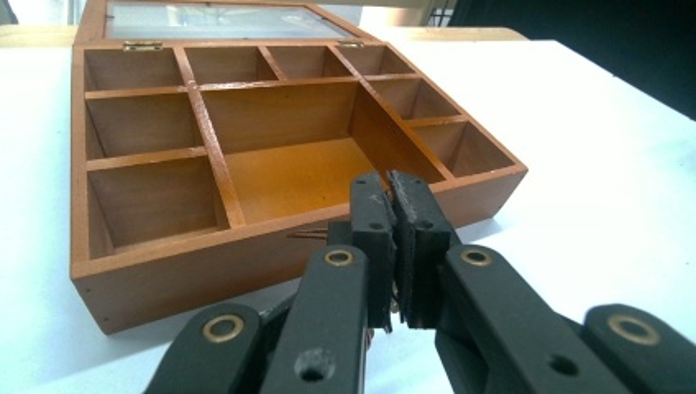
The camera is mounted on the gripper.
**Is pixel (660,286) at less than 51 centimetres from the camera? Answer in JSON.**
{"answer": true}

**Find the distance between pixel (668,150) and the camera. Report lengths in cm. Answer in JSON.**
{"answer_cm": 42}

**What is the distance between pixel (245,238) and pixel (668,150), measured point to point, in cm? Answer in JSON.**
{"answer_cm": 51}

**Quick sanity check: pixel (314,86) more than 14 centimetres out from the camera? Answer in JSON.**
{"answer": true}

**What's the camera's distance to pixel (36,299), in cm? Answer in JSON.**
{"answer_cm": 17}

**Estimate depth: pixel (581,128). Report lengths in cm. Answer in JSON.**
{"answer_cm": 42}

